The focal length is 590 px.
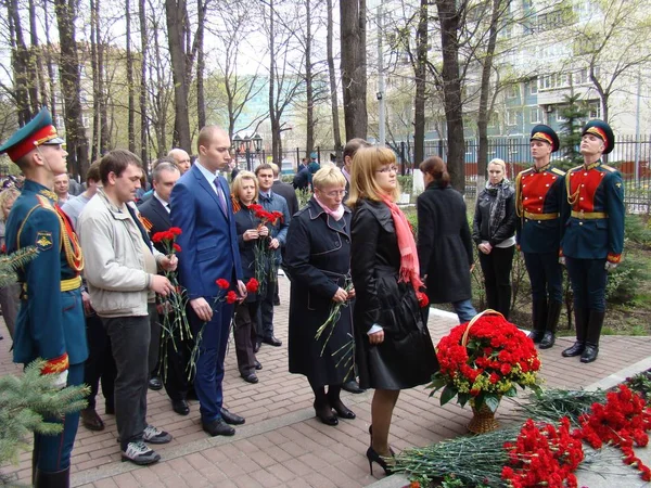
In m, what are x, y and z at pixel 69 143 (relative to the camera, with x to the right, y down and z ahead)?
(-8.36, -3.28, 19.17)

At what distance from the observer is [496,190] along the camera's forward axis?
6.59 metres

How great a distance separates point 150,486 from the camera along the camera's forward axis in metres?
3.59

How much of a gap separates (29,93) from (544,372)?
19055 millimetres

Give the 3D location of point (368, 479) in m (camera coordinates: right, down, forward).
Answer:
(0.27, 1.46, 3.63)

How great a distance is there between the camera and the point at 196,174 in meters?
4.17

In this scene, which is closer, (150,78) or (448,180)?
(448,180)

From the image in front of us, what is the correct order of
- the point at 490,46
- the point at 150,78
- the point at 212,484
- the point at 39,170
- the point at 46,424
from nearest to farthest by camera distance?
the point at 46,424
the point at 39,170
the point at 212,484
the point at 490,46
the point at 150,78

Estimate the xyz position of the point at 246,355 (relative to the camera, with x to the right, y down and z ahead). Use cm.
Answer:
(-75, 106, 559)

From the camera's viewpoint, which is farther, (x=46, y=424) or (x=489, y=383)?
(x=489, y=383)

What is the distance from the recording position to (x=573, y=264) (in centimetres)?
580

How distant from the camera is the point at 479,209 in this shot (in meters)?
6.67

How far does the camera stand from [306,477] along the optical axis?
368 cm

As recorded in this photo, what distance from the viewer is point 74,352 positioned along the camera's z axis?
3.14 meters

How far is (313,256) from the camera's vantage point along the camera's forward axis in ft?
14.1

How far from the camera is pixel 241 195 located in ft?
19.4

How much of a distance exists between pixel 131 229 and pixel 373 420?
6.48 ft

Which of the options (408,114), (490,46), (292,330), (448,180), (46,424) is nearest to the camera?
(46,424)

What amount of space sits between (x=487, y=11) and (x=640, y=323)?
774cm

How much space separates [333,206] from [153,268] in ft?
4.42

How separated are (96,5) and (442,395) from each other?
20.6 meters

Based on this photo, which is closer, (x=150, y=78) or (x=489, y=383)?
(x=489, y=383)

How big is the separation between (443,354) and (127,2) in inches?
830
